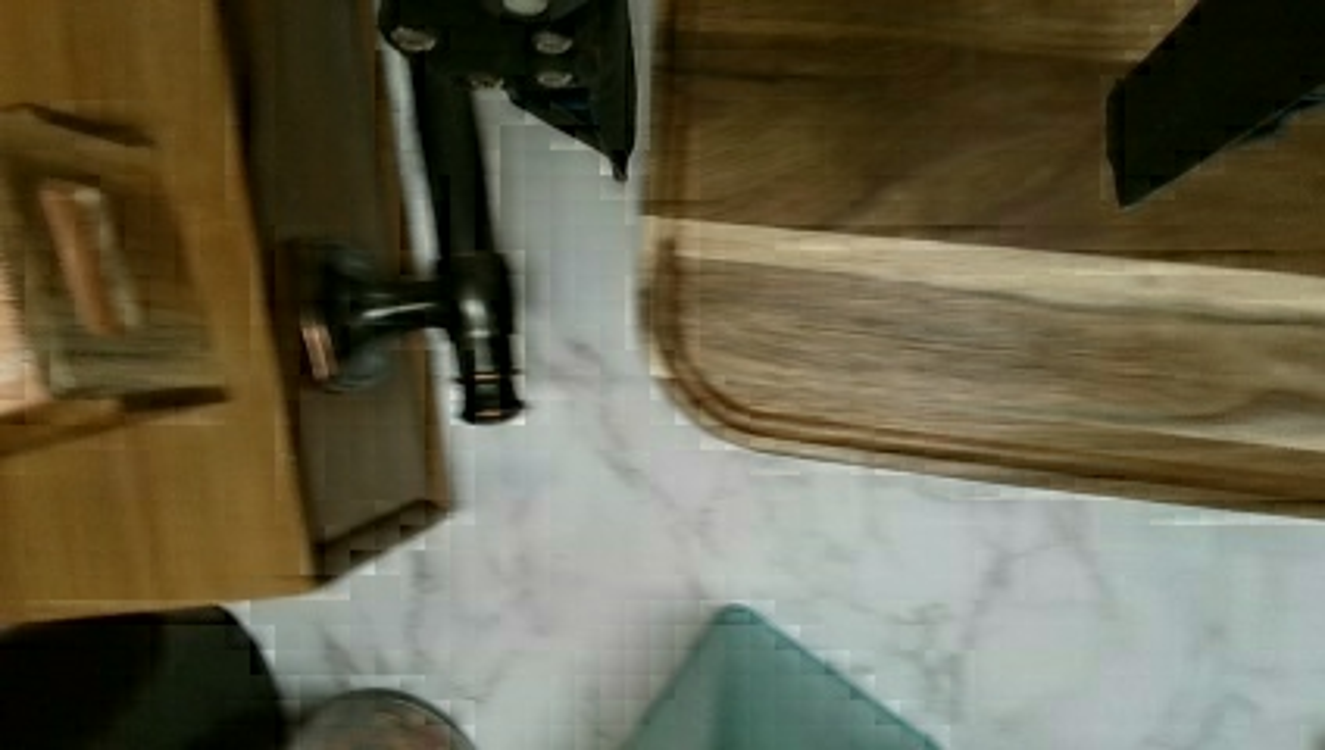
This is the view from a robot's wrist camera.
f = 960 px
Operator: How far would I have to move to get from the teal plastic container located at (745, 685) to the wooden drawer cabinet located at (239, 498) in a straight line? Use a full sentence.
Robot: A string stretched from the teal plastic container located at (745, 685) to the wooden drawer cabinet located at (239, 498) would measure 0.175 m.
